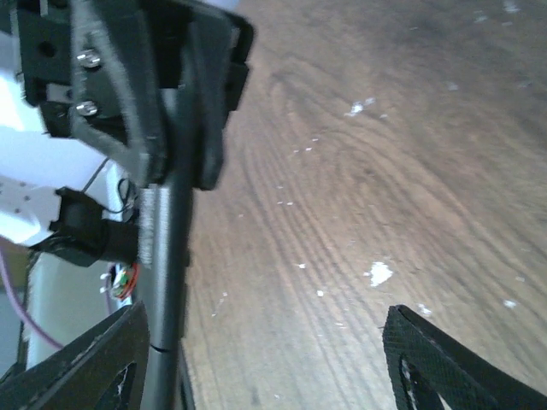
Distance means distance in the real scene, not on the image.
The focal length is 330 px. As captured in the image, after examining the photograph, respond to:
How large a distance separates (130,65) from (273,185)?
27.6cm

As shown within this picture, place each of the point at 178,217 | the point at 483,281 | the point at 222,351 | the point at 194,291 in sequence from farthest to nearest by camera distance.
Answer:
the point at 194,291 > the point at 222,351 > the point at 483,281 > the point at 178,217

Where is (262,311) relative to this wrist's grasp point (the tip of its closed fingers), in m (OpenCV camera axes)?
(-0.011, 0.074, 0.244)

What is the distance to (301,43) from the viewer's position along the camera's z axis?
415 millimetres

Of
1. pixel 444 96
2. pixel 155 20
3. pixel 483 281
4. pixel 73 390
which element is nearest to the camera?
pixel 73 390

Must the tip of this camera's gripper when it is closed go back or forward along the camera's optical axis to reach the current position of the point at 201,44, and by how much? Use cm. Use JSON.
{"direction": "forward", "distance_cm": 3.5}

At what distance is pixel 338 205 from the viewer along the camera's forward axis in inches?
12.40

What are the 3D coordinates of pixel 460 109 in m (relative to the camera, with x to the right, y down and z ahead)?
(0.151, -0.076, 0.264)

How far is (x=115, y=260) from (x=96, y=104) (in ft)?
1.30

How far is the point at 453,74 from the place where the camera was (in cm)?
27.6

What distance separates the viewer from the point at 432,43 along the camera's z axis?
296 mm

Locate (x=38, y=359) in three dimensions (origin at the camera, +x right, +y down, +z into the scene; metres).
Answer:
(-0.480, 0.318, 0.680)

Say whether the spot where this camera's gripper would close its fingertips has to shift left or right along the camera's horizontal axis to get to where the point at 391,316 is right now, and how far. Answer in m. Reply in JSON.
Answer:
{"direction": "right", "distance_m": 0.034}

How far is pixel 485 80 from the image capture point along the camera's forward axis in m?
0.26

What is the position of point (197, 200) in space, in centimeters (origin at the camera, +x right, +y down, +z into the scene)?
(-10.5, -0.7, 46.9)

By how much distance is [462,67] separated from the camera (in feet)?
0.89

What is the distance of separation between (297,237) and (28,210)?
1.007 feet

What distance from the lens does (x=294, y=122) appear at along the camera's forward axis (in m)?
0.38

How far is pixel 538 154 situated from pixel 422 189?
0.08m

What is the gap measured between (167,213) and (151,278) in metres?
0.03

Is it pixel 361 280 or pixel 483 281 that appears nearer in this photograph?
pixel 483 281

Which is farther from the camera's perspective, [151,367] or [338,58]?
[338,58]

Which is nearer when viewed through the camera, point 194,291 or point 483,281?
point 483,281

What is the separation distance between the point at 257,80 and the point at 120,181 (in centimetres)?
35.3

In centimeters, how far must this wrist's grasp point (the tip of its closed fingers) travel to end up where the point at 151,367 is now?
5.8

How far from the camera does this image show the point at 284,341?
0.31 meters

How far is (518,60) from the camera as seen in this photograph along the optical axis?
0.25 metres
